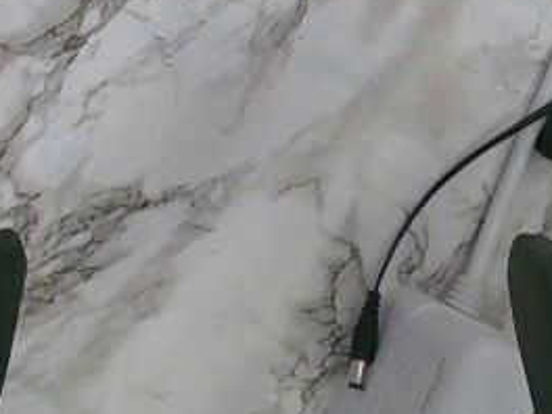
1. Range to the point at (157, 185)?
29.1 centimeters
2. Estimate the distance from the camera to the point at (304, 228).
30.0 centimeters
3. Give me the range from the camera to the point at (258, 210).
29.7 centimeters
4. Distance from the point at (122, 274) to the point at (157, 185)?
3.4 centimeters
